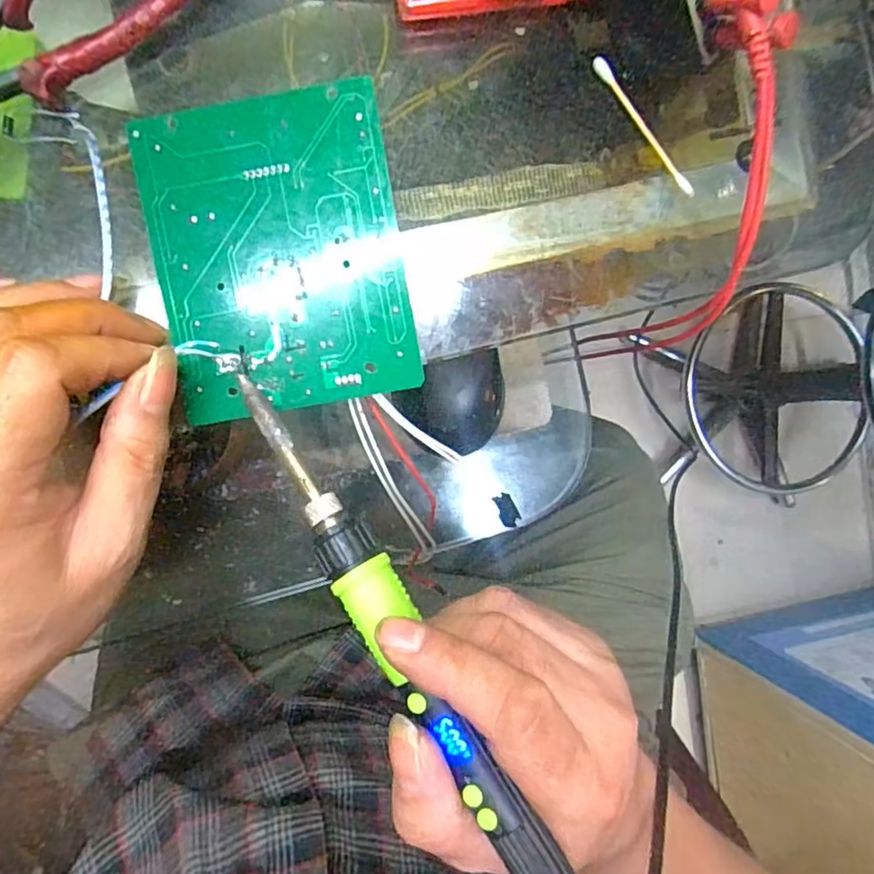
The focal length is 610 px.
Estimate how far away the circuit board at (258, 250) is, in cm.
22.8
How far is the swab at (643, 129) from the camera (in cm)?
26.3
